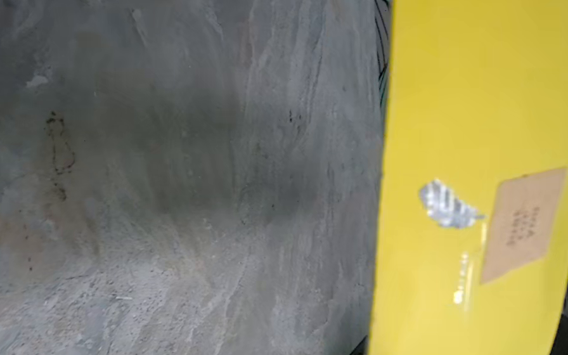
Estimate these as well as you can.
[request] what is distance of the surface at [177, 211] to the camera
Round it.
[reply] Roughly 29 centimetres
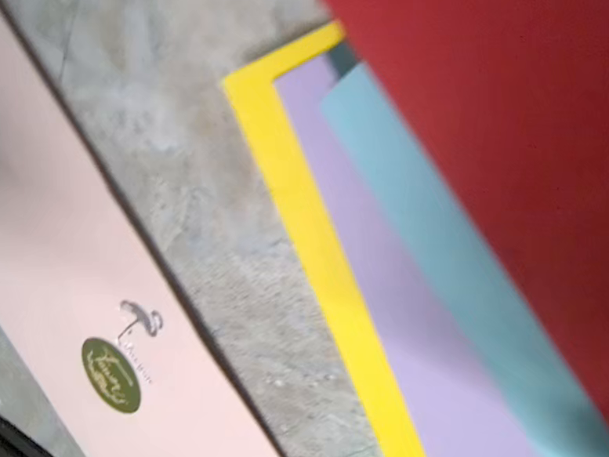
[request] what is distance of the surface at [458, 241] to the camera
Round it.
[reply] Roughly 11 centimetres
